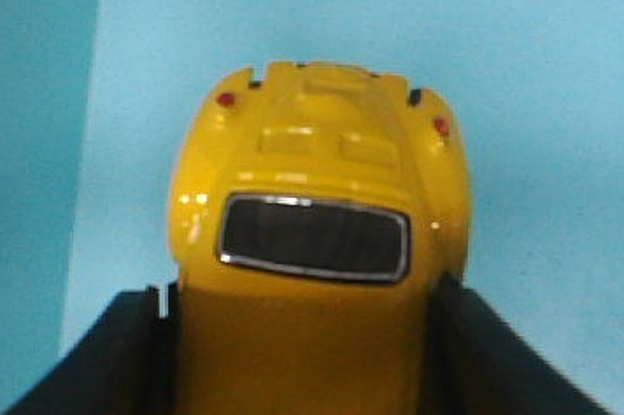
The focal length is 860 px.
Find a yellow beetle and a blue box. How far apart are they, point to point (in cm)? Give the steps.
Yellow beetle: at (311, 295), depth ≈ 11.2 cm
Blue box: at (609, 118), depth ≈ 26.8 cm
Gap across the image ≈ 10.0 cm
Depth gap = 26.8 - 11.2 = 15.6 cm
Distance = sqrt(gap across the image^2 + depth gap^2) = sqrt(10.0^2 + 15.6^2) = 18.5 cm
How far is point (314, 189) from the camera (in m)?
0.114
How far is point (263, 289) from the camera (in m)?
0.113
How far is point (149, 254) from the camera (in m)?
0.281
